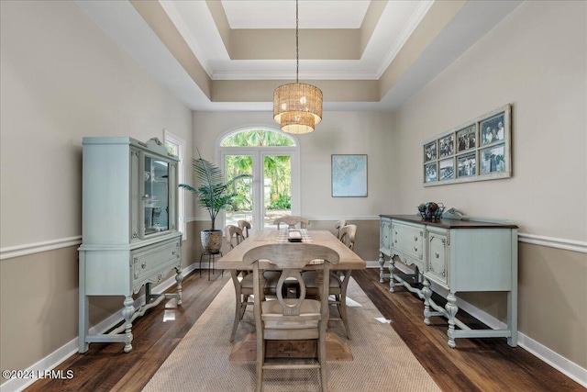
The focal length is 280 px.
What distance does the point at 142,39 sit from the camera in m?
2.73

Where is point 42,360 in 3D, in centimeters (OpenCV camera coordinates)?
(-174, 114, 195)

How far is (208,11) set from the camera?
3.13m

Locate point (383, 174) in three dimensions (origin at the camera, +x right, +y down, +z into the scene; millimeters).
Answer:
(1615, -377, 5020)

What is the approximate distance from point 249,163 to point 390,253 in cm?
285

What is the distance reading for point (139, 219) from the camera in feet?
7.89

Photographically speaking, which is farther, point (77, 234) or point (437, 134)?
point (437, 134)

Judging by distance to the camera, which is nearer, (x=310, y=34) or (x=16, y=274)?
(x=16, y=274)

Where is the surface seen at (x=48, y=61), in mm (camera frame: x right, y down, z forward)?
(-1763, -962, 2018)

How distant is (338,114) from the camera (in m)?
4.98

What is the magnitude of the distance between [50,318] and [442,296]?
386 centimetres

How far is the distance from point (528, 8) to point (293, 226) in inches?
127

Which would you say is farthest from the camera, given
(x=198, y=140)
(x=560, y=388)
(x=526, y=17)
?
(x=198, y=140)

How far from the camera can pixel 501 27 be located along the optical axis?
97.7 inches

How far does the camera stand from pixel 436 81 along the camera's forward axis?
142 inches

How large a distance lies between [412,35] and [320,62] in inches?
53.0

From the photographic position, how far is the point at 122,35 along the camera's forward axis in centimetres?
268

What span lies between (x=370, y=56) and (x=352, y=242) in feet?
9.33

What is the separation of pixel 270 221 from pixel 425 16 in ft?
12.1

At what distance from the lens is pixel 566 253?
194 cm

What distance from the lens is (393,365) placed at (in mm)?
2045

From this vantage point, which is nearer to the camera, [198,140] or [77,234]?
[77,234]

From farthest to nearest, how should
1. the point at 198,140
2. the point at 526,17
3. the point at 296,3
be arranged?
the point at 198,140 → the point at 296,3 → the point at 526,17
